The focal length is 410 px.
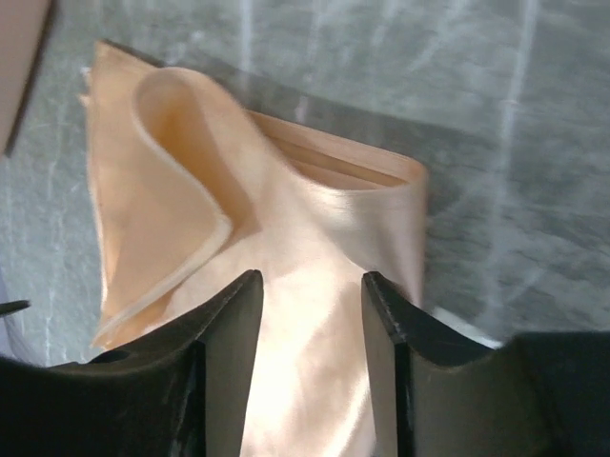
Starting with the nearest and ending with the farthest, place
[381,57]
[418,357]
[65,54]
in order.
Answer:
[418,357]
[381,57]
[65,54]

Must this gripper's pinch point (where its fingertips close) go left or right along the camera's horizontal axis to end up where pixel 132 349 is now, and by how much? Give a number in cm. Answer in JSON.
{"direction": "left", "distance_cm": 3.6}

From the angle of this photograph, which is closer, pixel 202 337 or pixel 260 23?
pixel 202 337

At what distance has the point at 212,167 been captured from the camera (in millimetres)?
197

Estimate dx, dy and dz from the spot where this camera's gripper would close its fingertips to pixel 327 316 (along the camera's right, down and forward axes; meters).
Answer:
(0.007, 0.021, 0.033)

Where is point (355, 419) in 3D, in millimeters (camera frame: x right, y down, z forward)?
(23, 87, 186)

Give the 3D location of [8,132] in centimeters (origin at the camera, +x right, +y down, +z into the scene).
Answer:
(-26.2, -8.5, 37.6)

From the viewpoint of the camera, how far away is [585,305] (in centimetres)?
11.3

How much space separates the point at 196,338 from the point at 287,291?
11.0 cm

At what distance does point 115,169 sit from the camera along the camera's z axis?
26.5 cm

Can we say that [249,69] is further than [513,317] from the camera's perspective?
Yes

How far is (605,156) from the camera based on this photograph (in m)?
0.10

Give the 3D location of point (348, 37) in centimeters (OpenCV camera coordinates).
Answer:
(1.5, -6.5, 13.9)

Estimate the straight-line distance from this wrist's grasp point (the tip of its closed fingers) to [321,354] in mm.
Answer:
58

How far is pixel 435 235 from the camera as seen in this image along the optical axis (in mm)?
138

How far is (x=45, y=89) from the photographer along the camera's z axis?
317 millimetres

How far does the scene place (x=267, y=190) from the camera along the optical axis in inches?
7.11

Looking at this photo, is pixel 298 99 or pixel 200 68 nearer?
pixel 298 99

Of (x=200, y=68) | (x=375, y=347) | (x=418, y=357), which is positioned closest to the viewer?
(x=418, y=357)

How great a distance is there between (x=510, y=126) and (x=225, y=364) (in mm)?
99

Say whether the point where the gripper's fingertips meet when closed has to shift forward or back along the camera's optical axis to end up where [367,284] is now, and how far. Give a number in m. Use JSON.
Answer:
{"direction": "back", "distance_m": 0.022}

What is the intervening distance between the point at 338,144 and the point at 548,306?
8.8 cm

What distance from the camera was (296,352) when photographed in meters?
0.20

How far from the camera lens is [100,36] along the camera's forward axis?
0.799 feet

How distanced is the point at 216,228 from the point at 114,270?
0.12m

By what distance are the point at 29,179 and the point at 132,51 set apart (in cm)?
24.5

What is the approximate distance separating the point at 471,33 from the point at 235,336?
10.5cm
